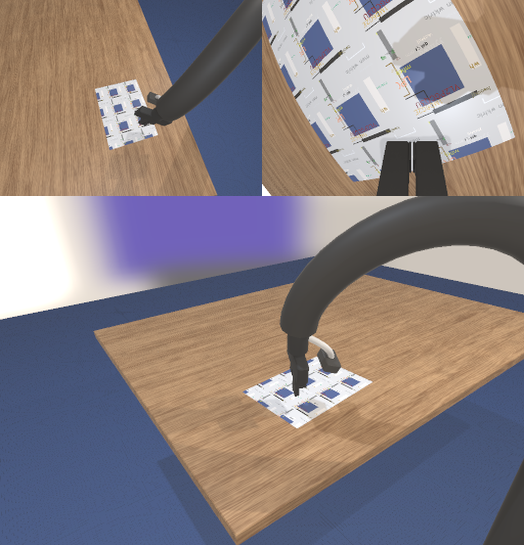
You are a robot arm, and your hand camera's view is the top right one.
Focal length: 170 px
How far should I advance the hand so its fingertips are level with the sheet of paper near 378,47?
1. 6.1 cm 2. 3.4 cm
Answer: 1
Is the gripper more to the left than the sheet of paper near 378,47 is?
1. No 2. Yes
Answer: 1
